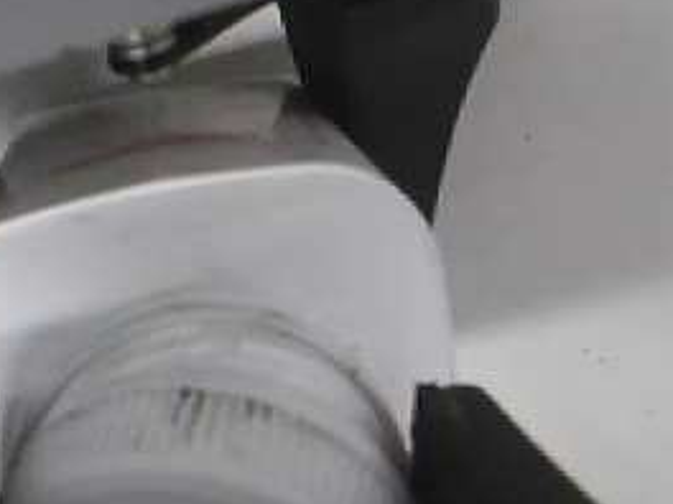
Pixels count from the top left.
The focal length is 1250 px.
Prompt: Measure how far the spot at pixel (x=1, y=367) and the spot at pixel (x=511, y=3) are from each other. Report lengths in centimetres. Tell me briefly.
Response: My estimate is 12.3cm.

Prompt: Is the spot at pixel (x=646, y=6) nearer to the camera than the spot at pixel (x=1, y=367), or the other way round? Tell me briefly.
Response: The spot at pixel (x=1, y=367), by the look of it.

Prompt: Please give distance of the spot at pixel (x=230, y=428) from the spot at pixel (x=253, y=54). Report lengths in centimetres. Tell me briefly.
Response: Somewhere around 12.3cm.

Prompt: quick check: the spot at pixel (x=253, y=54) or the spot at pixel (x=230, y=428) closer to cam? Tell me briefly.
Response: That would be the spot at pixel (x=230, y=428).

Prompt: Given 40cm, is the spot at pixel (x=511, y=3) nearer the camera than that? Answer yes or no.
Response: Yes.

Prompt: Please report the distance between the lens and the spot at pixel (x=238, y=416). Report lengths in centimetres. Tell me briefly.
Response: The depth is 10.0cm.

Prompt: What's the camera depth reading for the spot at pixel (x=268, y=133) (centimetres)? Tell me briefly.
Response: It's about 14.4cm away.

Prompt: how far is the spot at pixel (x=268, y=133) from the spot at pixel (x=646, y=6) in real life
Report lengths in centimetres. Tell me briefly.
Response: approx 9.8cm

